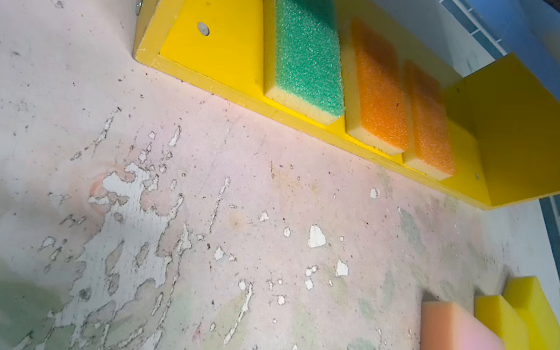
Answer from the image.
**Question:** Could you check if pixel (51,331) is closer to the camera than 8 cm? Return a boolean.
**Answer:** false

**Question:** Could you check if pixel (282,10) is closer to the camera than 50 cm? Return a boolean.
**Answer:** true

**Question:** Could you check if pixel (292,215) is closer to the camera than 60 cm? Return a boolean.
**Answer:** true

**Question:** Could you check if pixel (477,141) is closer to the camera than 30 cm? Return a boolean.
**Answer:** false

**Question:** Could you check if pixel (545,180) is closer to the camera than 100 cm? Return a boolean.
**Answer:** true

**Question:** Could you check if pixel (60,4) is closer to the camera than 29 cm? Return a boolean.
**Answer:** true

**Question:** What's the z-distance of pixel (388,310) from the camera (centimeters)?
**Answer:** 30.0 cm

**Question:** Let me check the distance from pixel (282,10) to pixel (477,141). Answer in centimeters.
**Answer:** 39.1 cm

